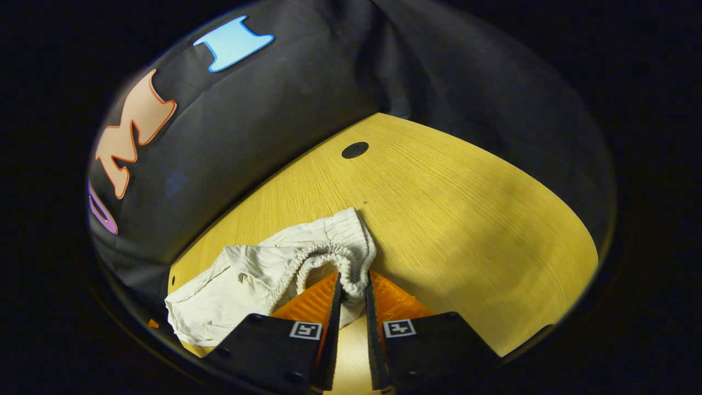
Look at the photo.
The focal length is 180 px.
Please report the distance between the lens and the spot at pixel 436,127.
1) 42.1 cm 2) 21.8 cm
1) 42.1 cm
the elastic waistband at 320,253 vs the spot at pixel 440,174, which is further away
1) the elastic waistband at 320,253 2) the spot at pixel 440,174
2) the spot at pixel 440,174
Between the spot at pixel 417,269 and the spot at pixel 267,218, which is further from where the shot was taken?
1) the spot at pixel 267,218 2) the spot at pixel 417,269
1) the spot at pixel 267,218
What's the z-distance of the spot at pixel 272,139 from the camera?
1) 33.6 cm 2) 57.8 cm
1) 33.6 cm
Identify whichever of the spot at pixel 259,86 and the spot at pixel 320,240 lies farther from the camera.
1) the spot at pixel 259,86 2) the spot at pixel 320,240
1) the spot at pixel 259,86
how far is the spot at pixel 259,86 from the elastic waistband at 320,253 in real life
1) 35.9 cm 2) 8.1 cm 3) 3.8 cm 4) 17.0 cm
1) 35.9 cm
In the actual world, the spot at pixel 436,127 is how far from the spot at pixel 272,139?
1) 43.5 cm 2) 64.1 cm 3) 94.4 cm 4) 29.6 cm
1) 43.5 cm
